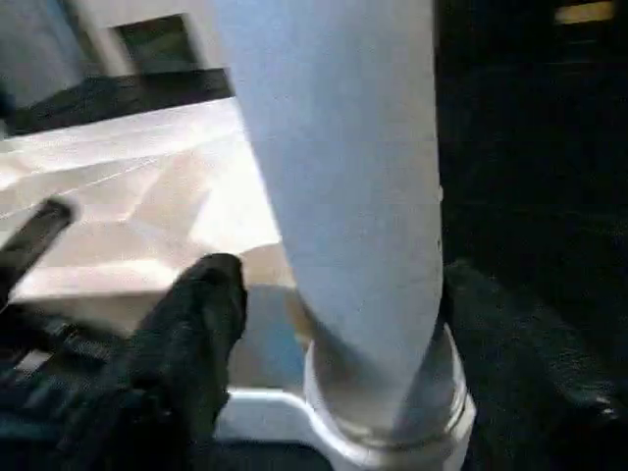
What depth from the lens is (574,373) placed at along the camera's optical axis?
64 millimetres

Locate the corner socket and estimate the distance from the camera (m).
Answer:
(392, 435), 0.109 m

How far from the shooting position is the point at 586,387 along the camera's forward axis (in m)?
0.062

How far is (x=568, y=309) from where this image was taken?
21.2 cm

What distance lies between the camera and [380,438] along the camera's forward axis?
0.360ft

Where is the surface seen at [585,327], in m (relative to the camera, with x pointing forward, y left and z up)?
(0.201, -0.142, -0.047)

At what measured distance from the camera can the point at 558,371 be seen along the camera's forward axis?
0.065 m

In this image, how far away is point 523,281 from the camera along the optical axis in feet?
0.769

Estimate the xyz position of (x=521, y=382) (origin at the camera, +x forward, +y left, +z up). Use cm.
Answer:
(6.8, -3.7, -2.5)

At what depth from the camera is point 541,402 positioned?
0.211ft

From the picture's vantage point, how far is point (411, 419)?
0.108 meters
